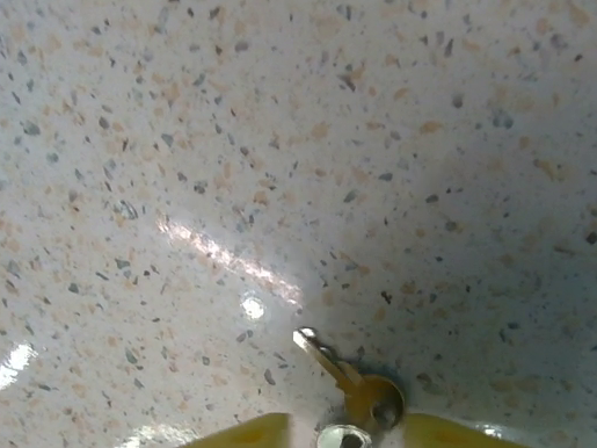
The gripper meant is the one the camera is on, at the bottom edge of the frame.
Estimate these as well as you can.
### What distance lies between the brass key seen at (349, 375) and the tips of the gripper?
1.4 cm

